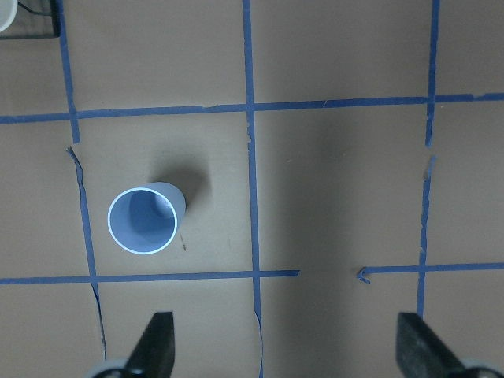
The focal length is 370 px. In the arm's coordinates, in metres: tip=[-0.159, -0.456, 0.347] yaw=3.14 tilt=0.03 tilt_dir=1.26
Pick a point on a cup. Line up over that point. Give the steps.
Cup: pixel (146, 214)
Where the gripper would land: (267, 195)
Error right in the picture: about -0.168 m
Error up in the picture: about -0.022 m
Picture right, in the arm's axes = (cos(yaw), sin(yaw)) = (cos(3.14), sin(3.14)) = (-1.000, 0.002)
Picture up, in the arm's axes = (-sin(yaw), cos(yaw)) = (-0.002, -1.000)
Move = error right * picture right + error up * picture up = -0.168 * (-1.000, 0.002) + (-0.022) * (-0.002, -1.000) = (0.168, 0.022) m
Goal = tip + move = (-0.159, -0.456) + (0.168, 0.022) = (0.009, -0.434) m
Length of the move = sqrt(0.168^2 + 0.022^2) = 0.169 m
Lined up to begin with (within 0.02 m)? 0.169 >= 0.02, so no
